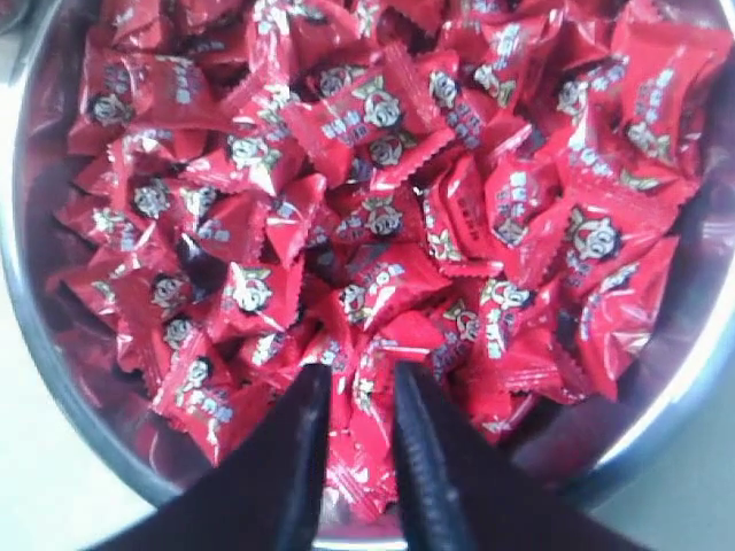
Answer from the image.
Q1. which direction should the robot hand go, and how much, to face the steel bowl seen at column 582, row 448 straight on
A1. 55 millimeters right and 24 millimeters down in the tool frame.

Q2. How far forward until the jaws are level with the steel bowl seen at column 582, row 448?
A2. Roughly 14 millimeters.

